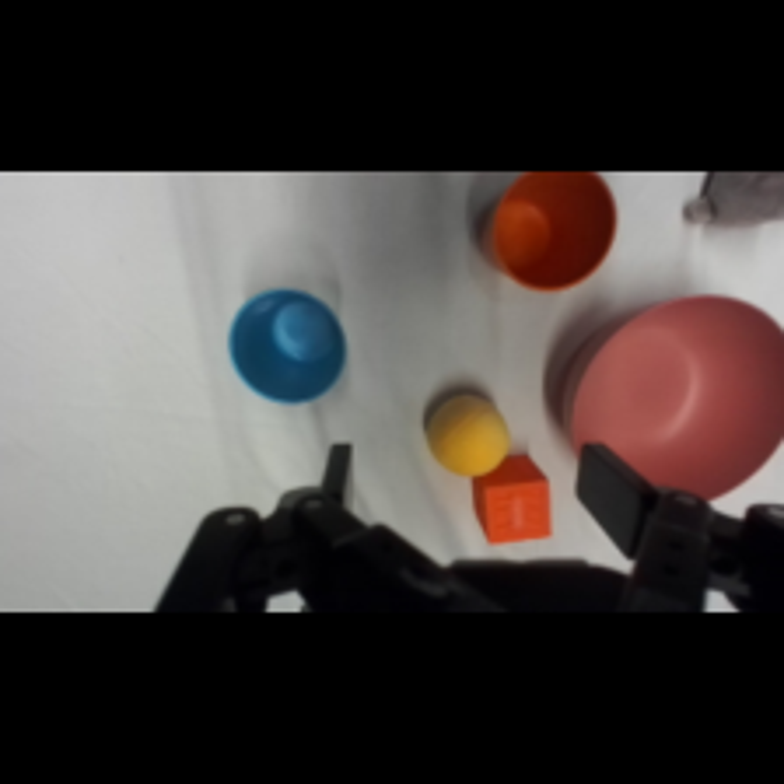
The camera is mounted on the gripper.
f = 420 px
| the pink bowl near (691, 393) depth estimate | 38.3 centimeters. |
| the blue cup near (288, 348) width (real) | 9.0 centimeters. |
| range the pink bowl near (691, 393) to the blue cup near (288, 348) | 36.2 centimeters. |
